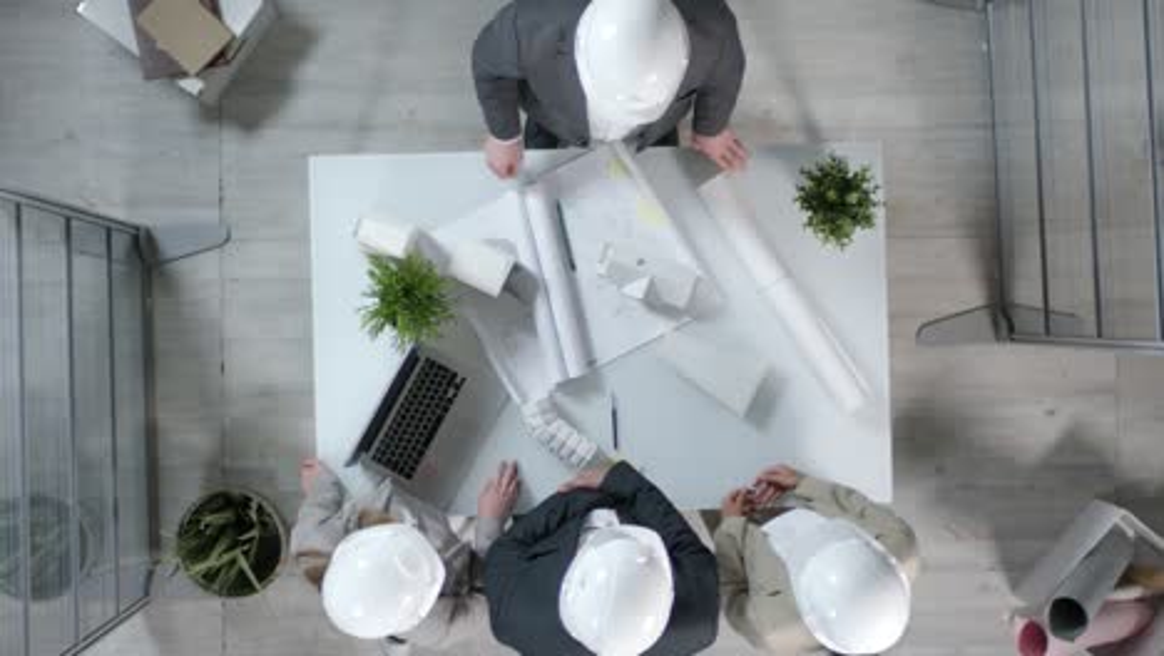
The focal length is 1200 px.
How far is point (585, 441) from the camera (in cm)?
307.6
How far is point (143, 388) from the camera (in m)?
3.786
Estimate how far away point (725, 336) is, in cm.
309.9
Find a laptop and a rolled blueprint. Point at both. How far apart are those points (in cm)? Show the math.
Laptop: pixel (431, 423), depth ~ 307.0 cm
Rolled blueprint: pixel (784, 294), depth ~ 306.5 cm
Offset across the image ~ 96.1 cm
Depth offset = 307.0 - 306.5 = 0.5 cm
Straight-line distance = sqrt(offset across the image**2 + depth offset**2) = sqrt(96.1**2 + 0.5**2) = 96.1 cm
